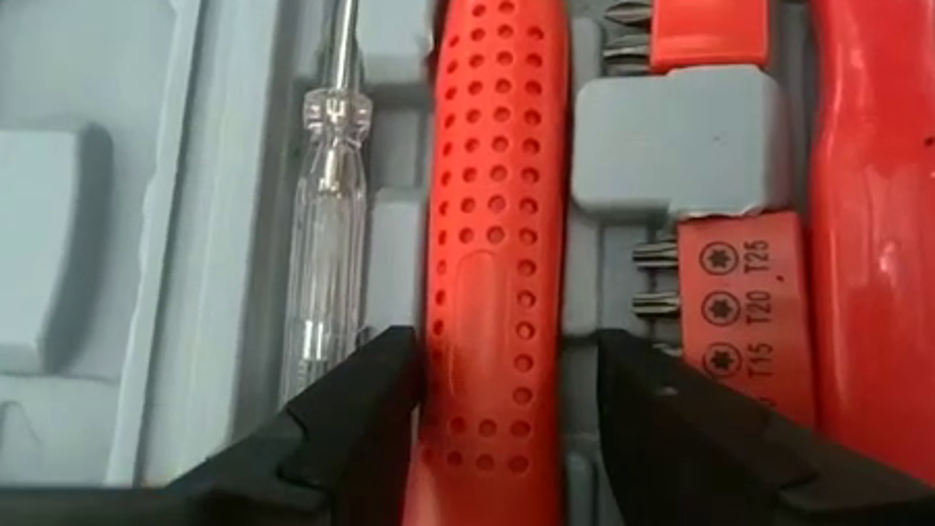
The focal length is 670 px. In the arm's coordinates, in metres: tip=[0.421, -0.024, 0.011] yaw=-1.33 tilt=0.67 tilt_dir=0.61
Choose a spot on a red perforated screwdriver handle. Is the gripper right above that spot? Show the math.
Red perforated screwdriver handle: pixel (489, 177)
Spot straight below the gripper: (514, 361)
Offset right in the image ≈ -0.001 m
Offset up in the image ≈ 0.027 m
Image right, in the arm's axes = (cos(yaw), sin(yaw)) = (cos(-1.33), sin(-1.33)) = (0.238, -0.971)
Image up, in the arm's axes = (-sin(yaw), cos(yaw)) = (0.971, 0.238)
Move = offset right × image right + offset up × image up = -0.001 × (0.238, -0.971) + 0.027 × (0.971, 0.238) = (0.026, 0.007) m
Goal = tip + move = (0.421, -0.024) + (0.026, 0.007) = (0.447, -0.017) m
Distance to move = √(0.026² + 0.007²) = 0.027 m
Lined up (within 0.02 m)? 0.027 ≥ 0.02, so no
